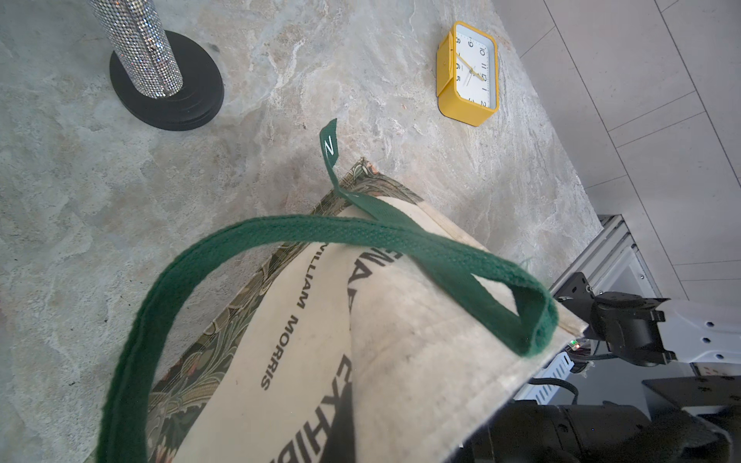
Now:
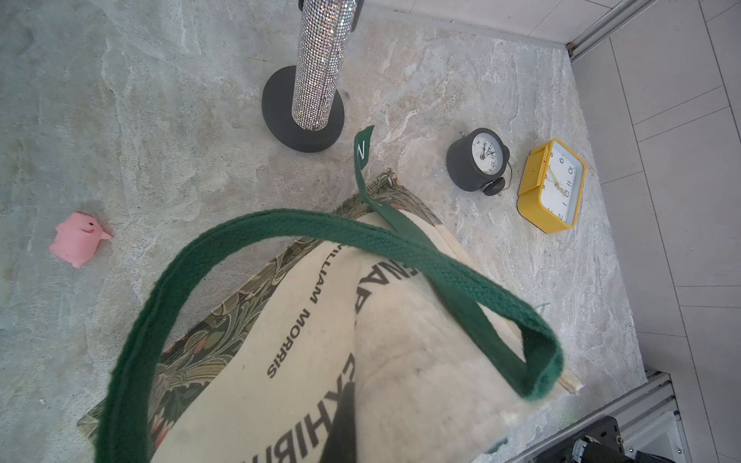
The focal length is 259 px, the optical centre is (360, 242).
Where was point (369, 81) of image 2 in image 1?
[236, 23]
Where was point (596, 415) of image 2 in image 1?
[565, 276]
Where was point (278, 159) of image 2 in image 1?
[162, 149]
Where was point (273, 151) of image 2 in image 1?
[153, 141]
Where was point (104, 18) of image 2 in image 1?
out of view
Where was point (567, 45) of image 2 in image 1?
out of view
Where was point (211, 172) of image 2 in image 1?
[86, 190]
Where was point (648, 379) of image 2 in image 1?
[603, 227]
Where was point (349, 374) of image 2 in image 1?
moved
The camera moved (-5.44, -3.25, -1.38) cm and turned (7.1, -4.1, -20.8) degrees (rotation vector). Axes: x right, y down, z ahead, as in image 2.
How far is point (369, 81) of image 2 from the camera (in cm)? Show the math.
In image 1: (236, 23)
Lens distortion: small, but non-square pixels can throw off triangulation
Depth by eye ≈ 40.6 cm
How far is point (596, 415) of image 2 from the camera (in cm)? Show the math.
In image 1: (565, 276)
Lens distortion: small, but non-square pixels can throw off triangulation
Depth by eye ≈ 47.3 cm
